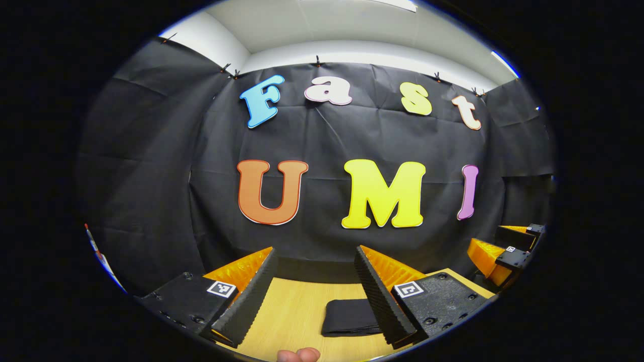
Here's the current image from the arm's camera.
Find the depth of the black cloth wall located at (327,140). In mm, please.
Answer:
Approximately 582 mm.
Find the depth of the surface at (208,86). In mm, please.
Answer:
Approximately 561 mm.
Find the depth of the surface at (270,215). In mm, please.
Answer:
Approximately 561 mm.
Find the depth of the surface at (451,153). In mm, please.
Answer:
Approximately 545 mm.
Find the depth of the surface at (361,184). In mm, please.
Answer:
Approximately 550 mm.
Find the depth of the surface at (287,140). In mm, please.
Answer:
Approximately 596 mm.
